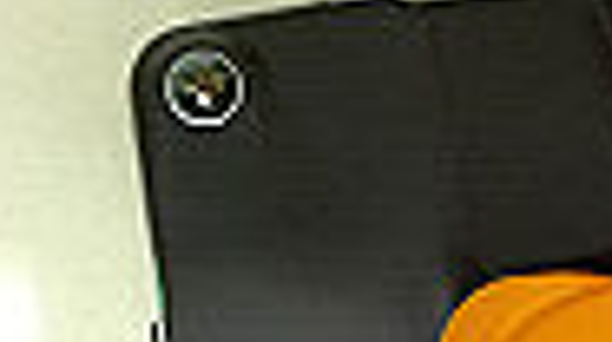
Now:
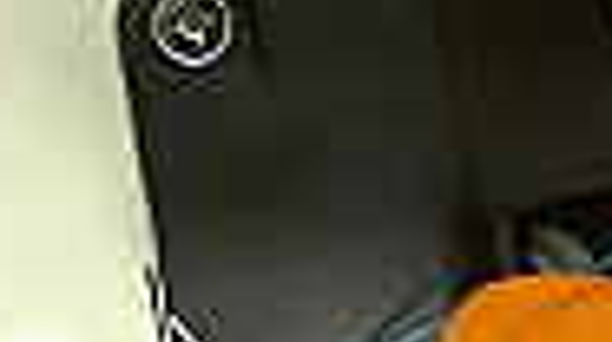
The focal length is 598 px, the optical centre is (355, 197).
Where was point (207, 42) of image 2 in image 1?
[219, 106]
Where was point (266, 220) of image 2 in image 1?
[272, 280]
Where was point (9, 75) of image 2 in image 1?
[25, 123]
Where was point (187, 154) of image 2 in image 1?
[196, 214]
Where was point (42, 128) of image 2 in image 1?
[55, 175]
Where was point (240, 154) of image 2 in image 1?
[248, 214]
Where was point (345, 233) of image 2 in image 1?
[350, 295]
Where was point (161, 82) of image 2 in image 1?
[173, 142]
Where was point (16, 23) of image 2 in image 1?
[34, 73]
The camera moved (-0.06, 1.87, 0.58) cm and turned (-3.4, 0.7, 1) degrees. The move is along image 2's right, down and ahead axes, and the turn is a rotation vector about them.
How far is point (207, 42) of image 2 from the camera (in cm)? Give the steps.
Same point in image 1: (219, 106)
Lens distortion: small
Without the rotation = (219, 106) rotated by (3.4, -0.7, -1) degrees = (208, 71)
Parallax in y = 71 - 42 = 29 px
Pixels from centre = 71 - 197 = -126 px
Depth = (focal length * move down - pixels from centre * move ahead) / parallax = (598 * 1.87 - (-126) * 0.58) / 29 = (1118.26 - (-73.08)) / 29 = 1191.34 / 29 = 41.1 cm
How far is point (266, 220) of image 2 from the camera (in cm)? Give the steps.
Same point in image 1: (272, 280)
Lens distortion: small
Without the rotation = (272, 280) rotated by (3.4, -0.7, -1) degrees = (266, 246)
Parallax in y = 246 - 220 = 26 px
Pixels from centre = 246 - 197 = 49 px
Depth = (focal length * move down - pixels from centre * move ahead) / parallax = (598 * 1.87 - 49 * 0.58) / 26 = (1118.26 - 28.42) / 26 = 1089.84 / 26 = 41.9 cm
